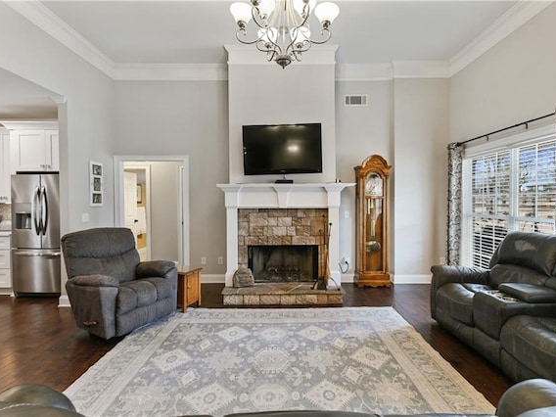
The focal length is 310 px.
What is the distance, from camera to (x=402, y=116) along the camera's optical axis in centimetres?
508

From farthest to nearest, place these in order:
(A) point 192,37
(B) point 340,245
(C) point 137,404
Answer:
(B) point 340,245, (A) point 192,37, (C) point 137,404

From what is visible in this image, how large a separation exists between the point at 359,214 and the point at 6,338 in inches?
183

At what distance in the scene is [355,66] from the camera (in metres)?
5.07

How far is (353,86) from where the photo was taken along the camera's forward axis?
203 inches

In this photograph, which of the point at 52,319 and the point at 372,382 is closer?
the point at 372,382

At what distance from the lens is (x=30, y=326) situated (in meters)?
3.52

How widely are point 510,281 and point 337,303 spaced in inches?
77.3

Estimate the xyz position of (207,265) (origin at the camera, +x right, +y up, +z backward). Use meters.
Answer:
(-1.20, -0.97, -5.23)

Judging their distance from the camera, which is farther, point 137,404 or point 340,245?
point 340,245

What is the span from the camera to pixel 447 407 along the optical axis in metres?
2.01

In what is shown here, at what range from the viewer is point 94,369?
2.58 m

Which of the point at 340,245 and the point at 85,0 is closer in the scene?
the point at 85,0

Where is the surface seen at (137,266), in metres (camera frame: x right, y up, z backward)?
(-1.76, -0.73, -3.88)

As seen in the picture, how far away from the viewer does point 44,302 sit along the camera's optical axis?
4.35m

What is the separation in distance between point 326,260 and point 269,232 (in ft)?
3.17

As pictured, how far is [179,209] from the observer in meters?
6.42

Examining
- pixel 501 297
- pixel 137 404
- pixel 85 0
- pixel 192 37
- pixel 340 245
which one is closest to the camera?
pixel 137 404

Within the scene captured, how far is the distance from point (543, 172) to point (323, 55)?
325cm

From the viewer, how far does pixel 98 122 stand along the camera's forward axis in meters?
4.72

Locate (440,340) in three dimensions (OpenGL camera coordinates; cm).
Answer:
(162, -132, -301)

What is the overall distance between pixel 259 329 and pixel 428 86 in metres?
4.66

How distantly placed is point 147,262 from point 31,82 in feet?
7.92
